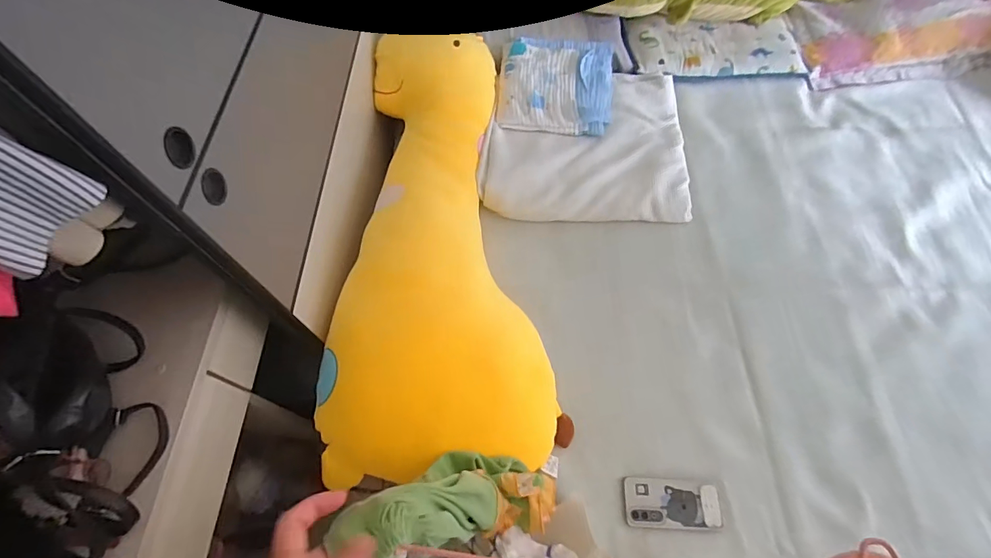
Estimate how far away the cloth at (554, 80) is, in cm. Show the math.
Edge pixels: (499, 87), (612, 86)
Physical size across the line of sight ≈ 28.9 cm
Size in the image = sqrt((612 - 499)^2 + (87 - 86)^2) = 113 px
Focal length ≈ 440 px
Depth = focal length * physical size / size in the image = 440 * 28.9 / 113 = 112.5 cm
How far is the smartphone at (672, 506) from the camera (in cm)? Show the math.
Edge pixels: (624, 501), (720, 507)
Physical size across the line of sight ≈ 16.5 cm
Size in the image = sqrt((720 - 624)^2 + (507 - 501)^2) = 96 px
Depth = focal length * physical size / size in the image = 440 * 16.5 / 96 = 75.6 cm
